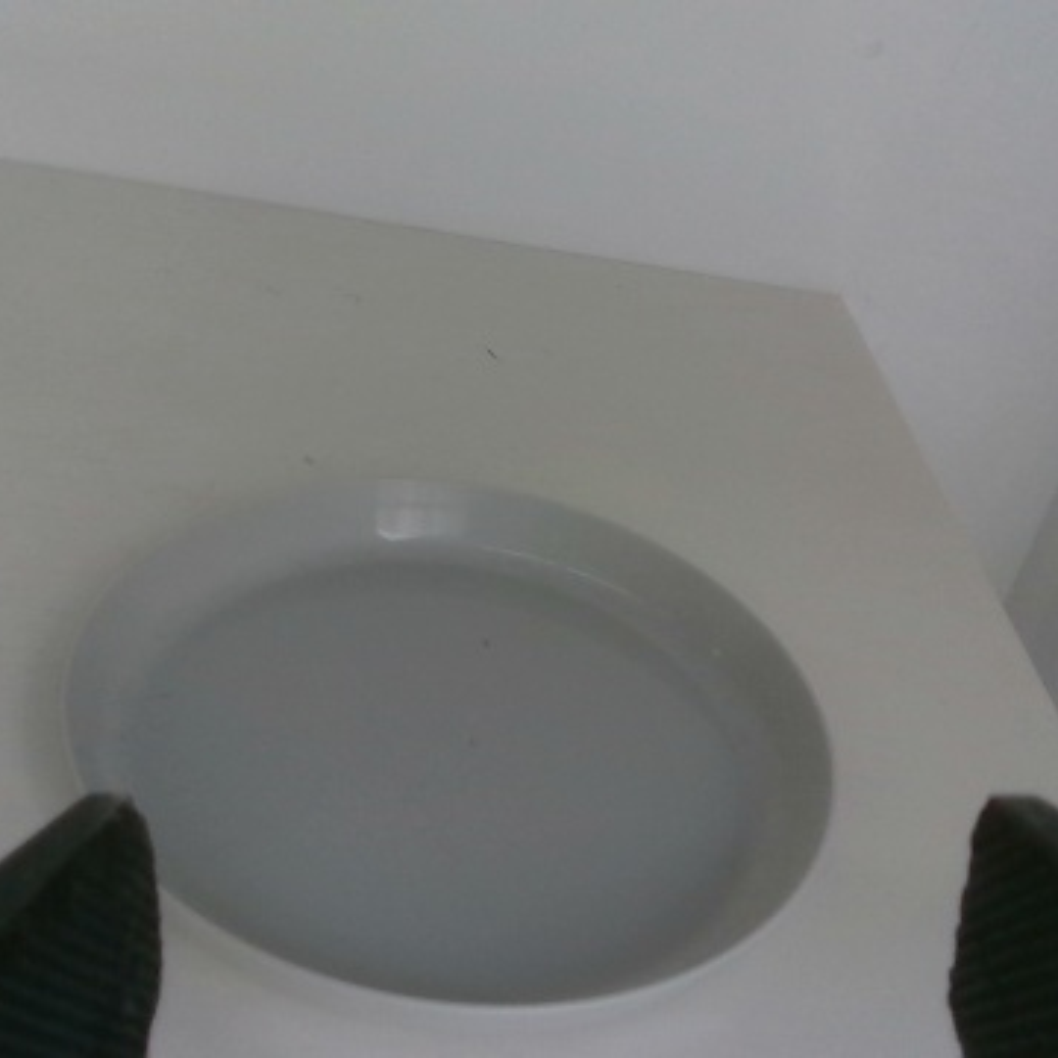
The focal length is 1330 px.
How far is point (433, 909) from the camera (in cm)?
29.5
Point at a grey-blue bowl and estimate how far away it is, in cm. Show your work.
Location: (454, 747)
Edge pixels: (70, 679), (830, 805)
Size in pixels = √((830 − 70)² + (805 − 679)²) = 770 px
Real size ≈ 18.7 cm
Depth = focal length × real size / size in pixels = 1330 × 18.7 / 770 = 32.3 cm
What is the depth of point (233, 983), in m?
0.27
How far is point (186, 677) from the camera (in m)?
0.34
